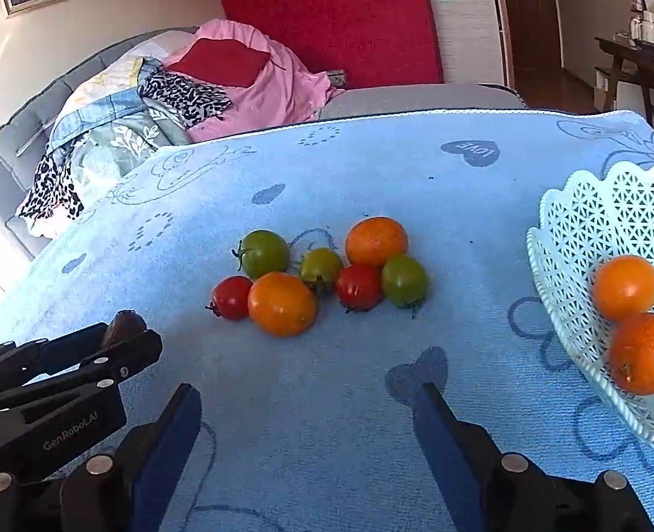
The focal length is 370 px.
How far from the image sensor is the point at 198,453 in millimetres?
164

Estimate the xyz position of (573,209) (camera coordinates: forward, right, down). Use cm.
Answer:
(18.6, 14.8, -3.6)

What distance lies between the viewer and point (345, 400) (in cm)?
17.5

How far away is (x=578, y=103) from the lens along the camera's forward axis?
2659 millimetres

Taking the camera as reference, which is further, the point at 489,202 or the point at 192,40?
the point at 192,40

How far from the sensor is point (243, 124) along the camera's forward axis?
51.82 inches

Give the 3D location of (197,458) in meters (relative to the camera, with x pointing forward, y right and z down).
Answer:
(0.162, -0.065, 0.097)

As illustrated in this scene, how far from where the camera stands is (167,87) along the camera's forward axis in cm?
123.9

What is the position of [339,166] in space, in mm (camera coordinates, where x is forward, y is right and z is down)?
(384, 13, -104)

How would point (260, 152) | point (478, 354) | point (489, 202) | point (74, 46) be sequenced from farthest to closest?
point (74, 46)
point (260, 152)
point (489, 202)
point (478, 354)

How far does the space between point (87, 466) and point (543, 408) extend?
177 mm

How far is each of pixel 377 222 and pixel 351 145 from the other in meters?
0.235

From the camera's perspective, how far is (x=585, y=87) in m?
3.104

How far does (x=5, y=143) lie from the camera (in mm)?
1127

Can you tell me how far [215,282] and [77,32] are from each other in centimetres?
234.6

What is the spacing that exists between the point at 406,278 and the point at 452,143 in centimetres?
25.2

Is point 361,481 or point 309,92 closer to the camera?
point 361,481

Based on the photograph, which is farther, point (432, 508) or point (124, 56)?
point (124, 56)

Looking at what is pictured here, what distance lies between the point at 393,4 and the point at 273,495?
3.119m

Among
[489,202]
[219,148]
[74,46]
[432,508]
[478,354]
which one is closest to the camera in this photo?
[432,508]

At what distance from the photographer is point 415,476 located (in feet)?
0.450

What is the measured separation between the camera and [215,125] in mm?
1198
